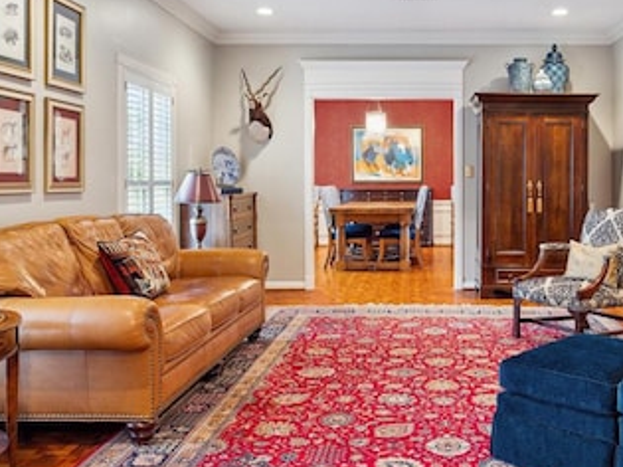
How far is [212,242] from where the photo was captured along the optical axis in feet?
19.6

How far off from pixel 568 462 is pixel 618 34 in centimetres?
517

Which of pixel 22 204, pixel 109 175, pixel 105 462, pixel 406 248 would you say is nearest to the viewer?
pixel 105 462

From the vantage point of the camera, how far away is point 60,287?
11.5 feet

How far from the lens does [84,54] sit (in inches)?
174

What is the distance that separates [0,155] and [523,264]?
448 centimetres

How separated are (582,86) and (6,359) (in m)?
5.88

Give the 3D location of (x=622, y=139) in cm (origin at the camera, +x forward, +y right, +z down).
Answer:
(621, 320, -97)

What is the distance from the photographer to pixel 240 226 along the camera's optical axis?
637 cm

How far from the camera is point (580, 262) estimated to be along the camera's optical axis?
14.6 feet

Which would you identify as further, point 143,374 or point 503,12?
point 503,12

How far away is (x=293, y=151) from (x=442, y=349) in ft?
10.8

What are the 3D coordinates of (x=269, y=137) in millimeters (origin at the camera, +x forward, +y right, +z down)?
(6989, -410, -1028)

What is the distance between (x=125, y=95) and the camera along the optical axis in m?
5.01

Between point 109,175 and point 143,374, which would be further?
point 109,175

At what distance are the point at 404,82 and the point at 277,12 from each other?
1.51 m

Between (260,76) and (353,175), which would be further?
(353,175)

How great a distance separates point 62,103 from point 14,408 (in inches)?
83.8

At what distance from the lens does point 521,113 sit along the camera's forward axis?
6.03m

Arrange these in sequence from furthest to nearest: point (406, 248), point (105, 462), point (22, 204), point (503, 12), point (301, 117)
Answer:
point (406, 248)
point (301, 117)
point (503, 12)
point (22, 204)
point (105, 462)

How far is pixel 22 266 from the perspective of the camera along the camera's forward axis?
331cm

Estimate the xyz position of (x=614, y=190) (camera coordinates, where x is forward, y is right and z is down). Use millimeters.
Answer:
(6460, 3236, -454)

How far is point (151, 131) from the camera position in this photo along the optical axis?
5.46 m
